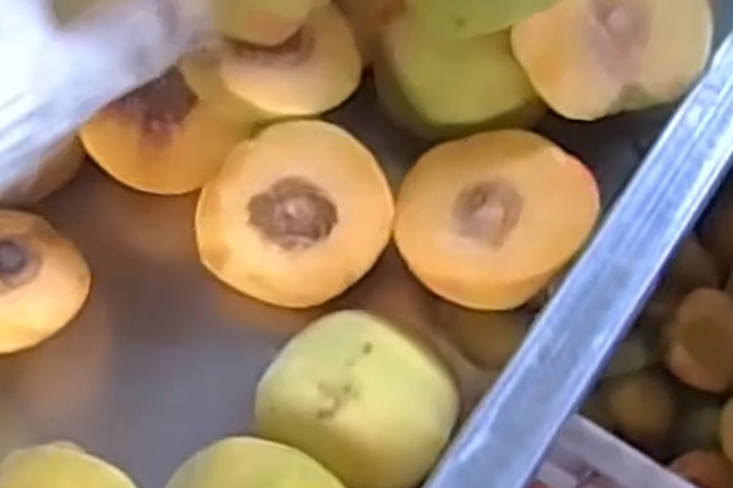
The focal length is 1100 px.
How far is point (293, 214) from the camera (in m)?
0.370
